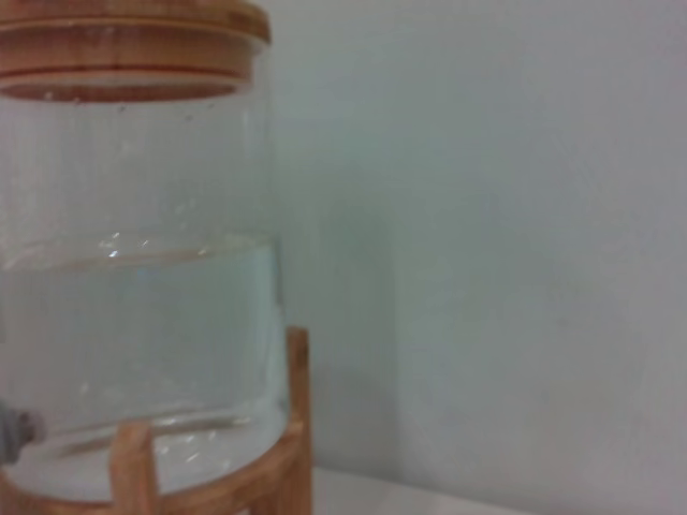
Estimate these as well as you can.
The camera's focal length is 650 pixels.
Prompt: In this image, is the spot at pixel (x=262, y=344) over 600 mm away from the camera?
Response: No.

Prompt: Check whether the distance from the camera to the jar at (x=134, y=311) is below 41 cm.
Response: Yes.

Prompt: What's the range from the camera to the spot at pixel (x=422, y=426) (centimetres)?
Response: 46.6 cm.

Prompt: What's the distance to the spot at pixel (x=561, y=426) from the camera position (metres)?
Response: 0.427 m.

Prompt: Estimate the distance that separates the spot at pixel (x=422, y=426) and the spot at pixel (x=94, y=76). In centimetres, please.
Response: 31.8 cm.

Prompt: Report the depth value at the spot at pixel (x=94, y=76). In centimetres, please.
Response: 27.0 cm.

